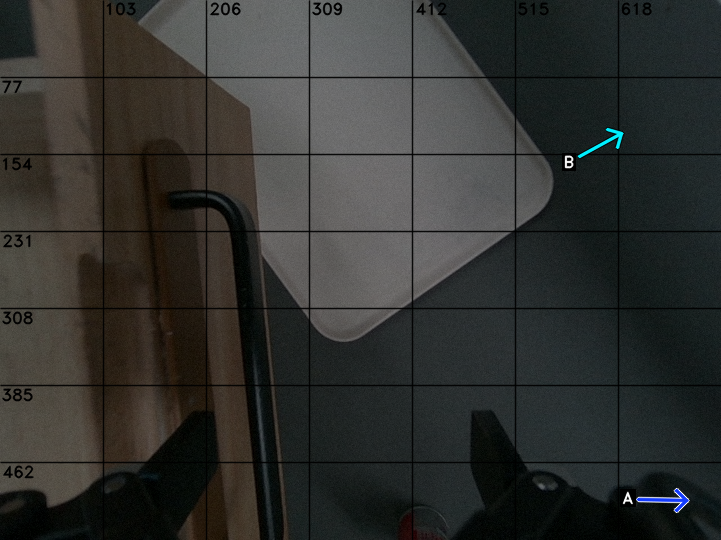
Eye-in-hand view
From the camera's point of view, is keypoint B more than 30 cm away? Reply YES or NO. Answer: YES
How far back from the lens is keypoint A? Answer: 9.0 cm
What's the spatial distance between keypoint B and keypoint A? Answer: 38.6 cm
